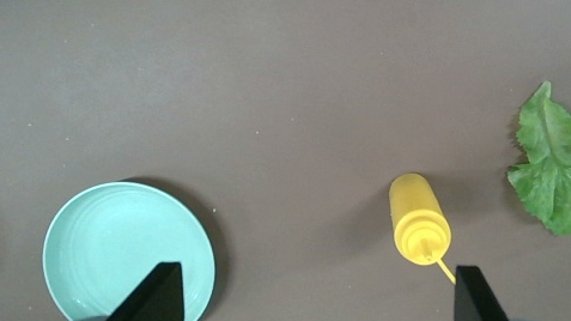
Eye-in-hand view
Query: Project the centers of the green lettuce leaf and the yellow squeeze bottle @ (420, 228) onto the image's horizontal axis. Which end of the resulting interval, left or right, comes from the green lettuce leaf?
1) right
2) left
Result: 1
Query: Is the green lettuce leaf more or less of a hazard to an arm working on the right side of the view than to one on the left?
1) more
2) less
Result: 1
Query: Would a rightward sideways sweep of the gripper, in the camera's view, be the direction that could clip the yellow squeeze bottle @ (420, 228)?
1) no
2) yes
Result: 2
